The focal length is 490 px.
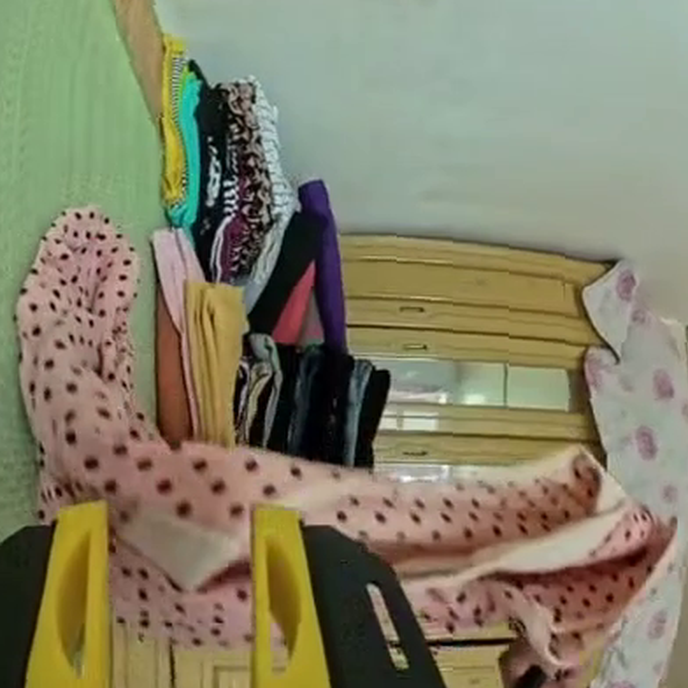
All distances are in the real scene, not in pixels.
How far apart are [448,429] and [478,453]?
161 millimetres

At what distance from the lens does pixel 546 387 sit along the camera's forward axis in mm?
2106

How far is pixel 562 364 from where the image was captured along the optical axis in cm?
213.5

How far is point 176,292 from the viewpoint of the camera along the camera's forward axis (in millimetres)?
780

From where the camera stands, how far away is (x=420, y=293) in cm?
205.6

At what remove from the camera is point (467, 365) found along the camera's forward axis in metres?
2.05

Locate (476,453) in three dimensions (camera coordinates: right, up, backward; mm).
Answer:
(541, -404, -1987)

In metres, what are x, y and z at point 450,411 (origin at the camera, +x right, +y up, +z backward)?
(0.422, -0.246, -1.996)

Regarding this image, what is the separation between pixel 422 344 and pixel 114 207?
154.1 centimetres

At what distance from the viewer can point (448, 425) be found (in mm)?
1984

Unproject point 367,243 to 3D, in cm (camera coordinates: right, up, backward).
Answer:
(10.4, 40.5, -207.5)

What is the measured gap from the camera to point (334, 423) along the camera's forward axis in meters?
1.23

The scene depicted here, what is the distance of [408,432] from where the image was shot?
1.94 meters

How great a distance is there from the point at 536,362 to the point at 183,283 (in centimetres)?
169.8

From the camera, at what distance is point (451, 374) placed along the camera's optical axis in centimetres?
202.5
